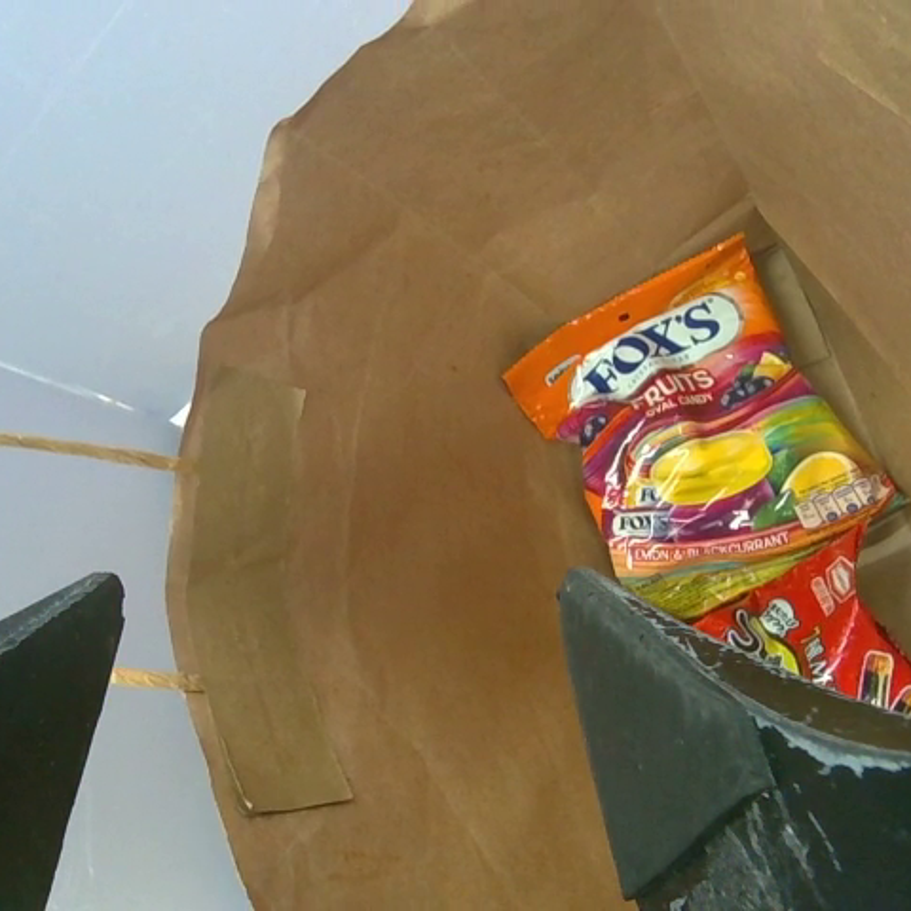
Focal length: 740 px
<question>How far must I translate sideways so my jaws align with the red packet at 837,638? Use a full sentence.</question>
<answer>For the fingers to line up with the red packet at 837,638, the hand should shift 18.9 cm right.</answer>
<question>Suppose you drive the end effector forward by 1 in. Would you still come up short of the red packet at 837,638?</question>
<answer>Yes</answer>
